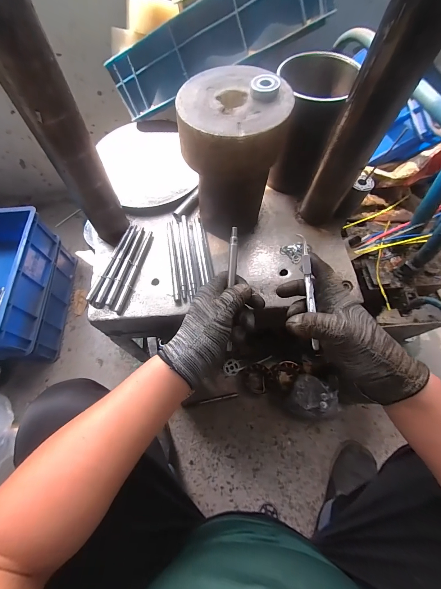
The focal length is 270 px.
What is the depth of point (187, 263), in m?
0.47
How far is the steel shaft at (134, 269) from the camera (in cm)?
48.2
